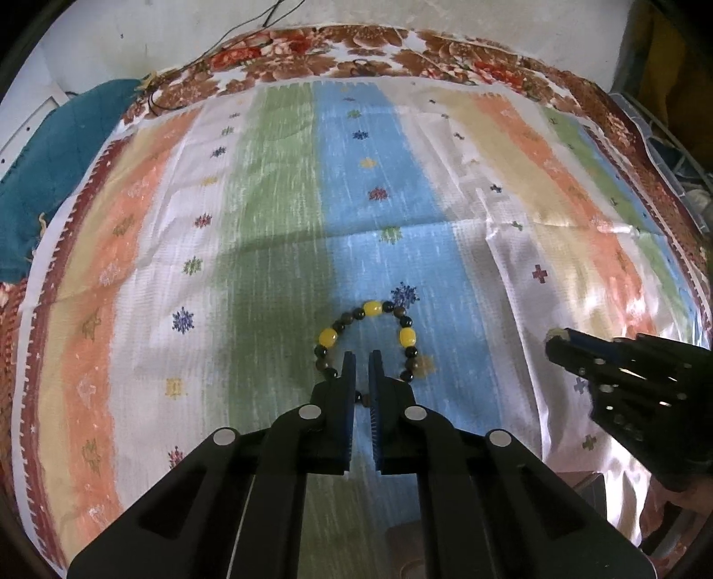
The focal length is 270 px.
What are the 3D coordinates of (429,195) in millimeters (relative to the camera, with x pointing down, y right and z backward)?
(-104, 72, -269)

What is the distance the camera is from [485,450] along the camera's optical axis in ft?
0.209

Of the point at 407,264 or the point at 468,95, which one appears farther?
the point at 468,95

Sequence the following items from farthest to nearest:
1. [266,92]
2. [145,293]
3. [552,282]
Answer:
[266,92] → [552,282] → [145,293]

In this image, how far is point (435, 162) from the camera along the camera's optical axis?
0.973ft

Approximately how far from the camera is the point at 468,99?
1.360 ft

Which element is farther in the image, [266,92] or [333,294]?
[266,92]

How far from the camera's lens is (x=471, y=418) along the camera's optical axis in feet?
0.578

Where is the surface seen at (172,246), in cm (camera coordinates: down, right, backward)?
(-5.0, -19.5, -23.2)

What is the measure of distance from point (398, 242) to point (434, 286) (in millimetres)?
51

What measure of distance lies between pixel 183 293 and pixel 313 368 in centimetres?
13.7

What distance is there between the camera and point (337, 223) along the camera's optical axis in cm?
25.0

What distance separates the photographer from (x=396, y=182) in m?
0.277

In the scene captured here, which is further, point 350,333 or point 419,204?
point 419,204

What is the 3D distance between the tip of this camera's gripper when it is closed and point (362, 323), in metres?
0.080

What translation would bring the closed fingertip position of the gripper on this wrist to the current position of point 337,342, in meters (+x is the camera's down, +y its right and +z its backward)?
(0.001, -0.018, -0.071)

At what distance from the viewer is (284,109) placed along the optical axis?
0.348 m

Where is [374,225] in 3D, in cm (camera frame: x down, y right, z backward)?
(-6.4, 1.3, -25.0)

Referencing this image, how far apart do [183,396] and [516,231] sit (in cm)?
34.3

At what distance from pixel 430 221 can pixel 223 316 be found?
0.206 metres

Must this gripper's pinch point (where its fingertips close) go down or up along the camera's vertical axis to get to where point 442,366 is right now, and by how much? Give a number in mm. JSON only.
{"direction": "down", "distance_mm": 20}

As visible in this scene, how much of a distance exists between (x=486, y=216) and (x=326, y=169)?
0.598 ft

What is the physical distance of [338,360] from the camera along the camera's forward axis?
196 millimetres

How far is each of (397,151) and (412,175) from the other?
0.161 feet

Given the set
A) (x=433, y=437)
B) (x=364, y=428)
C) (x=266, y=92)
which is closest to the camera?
(x=433, y=437)

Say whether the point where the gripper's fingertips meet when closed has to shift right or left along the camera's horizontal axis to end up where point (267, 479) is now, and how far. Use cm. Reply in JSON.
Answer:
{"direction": "left", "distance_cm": 2.2}

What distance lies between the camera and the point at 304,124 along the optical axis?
327mm
